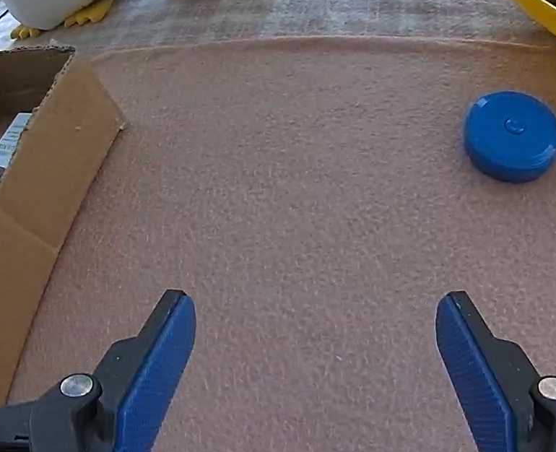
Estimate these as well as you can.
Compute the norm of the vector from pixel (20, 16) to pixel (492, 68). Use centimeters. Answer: Around 44.9 centimeters.
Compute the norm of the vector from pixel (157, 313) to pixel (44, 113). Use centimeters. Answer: Around 15.8 centimeters.
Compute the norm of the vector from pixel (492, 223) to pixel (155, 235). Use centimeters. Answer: Around 16.7 centimeters.
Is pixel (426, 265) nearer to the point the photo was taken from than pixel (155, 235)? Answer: Yes
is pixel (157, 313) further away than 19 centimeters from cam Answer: No
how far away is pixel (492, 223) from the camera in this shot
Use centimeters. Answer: Roughly 18.3 centimeters.
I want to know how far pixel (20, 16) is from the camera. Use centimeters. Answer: Somewhere near 38.0 centimeters.
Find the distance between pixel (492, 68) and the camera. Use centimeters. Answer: That's 22.2 centimeters.
